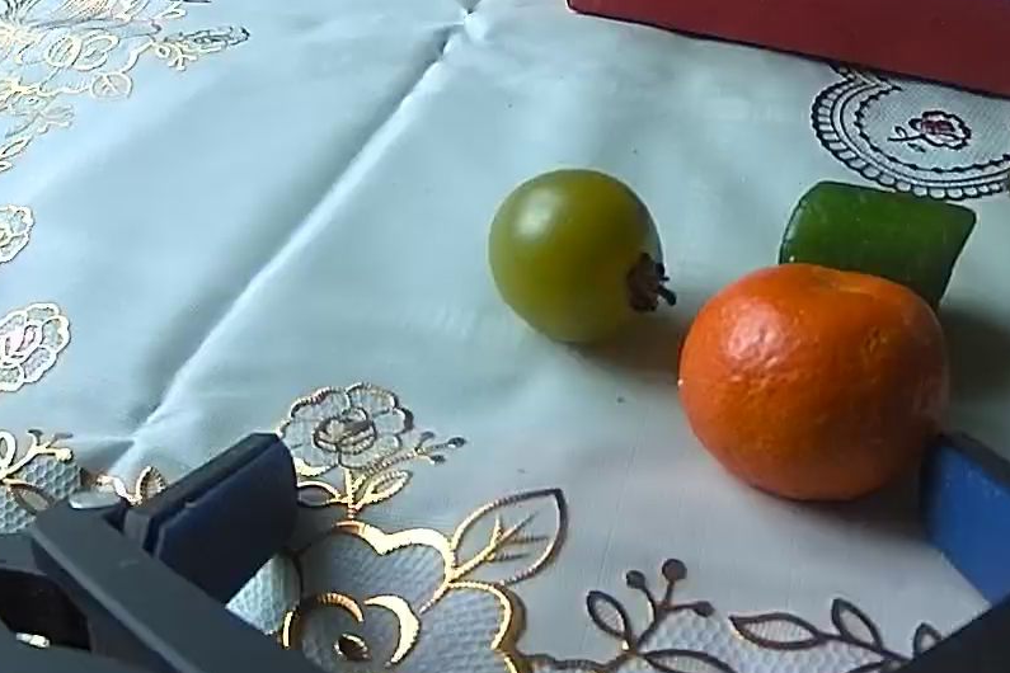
If I crop a thin strip at a time from the left side, which of the bigger orange at [816, 384] or the green tomato at [574, 257] stays in the picture longer?
[1] the bigger orange
[2] the green tomato
Answer:
[1] the bigger orange
If the bigger orange at [816, 384] were knocked directly away from the green tomato at [574, 257], would it slide toward the right or left edge of the picture?
[1] left
[2] right
Answer:
[2] right
Reading the photo row by row from the bottom, which of the bigger orange at [816, 384] or the green tomato at [574, 257] would you reach first?
[1] the bigger orange
[2] the green tomato
Answer:
[1] the bigger orange
